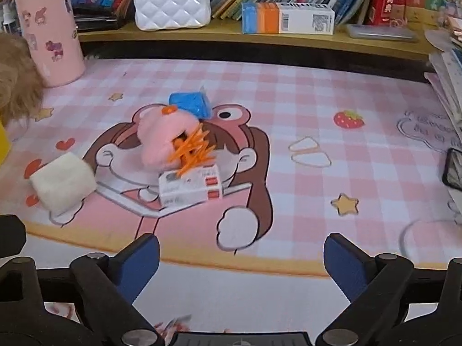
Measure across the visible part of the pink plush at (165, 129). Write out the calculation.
Real size ≈ 6.1 cm
Edges: (147, 168), (176, 107)
Size in pixels = sqrt((176 - 147)^2 + (168 - 107)^2) = 68 px
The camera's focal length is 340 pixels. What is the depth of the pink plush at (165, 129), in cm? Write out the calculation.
Depth = focal length * real size / size in pixels = 340 * 6.1 / 68 = 30.5 cm
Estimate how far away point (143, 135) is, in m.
0.32
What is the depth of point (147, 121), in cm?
32.4
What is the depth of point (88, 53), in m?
0.57
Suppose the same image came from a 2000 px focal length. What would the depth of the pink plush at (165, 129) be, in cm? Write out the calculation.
Depth = focal length * real size / size in pixels = 2000 * 6.1 / 68 = 179.4 cm
